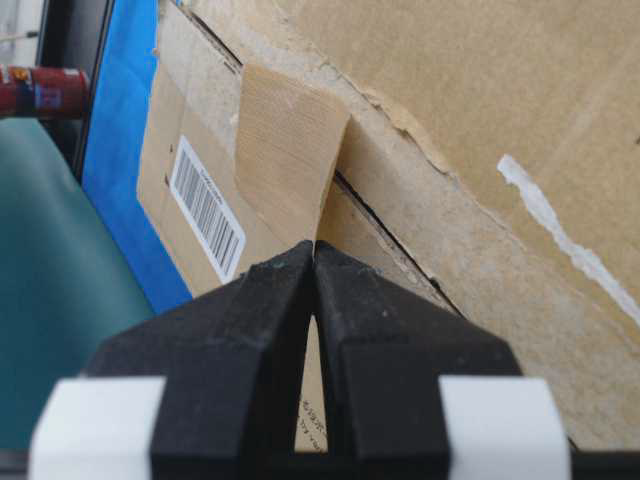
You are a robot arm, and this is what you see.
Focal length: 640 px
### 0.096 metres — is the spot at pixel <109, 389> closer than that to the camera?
yes

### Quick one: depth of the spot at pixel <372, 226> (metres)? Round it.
0.17 metres

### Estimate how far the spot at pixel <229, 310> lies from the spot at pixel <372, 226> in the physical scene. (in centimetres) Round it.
9 centimetres

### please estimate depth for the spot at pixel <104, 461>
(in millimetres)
60 millimetres

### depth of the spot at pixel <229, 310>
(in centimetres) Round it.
9 centimetres

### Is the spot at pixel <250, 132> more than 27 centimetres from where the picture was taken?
no

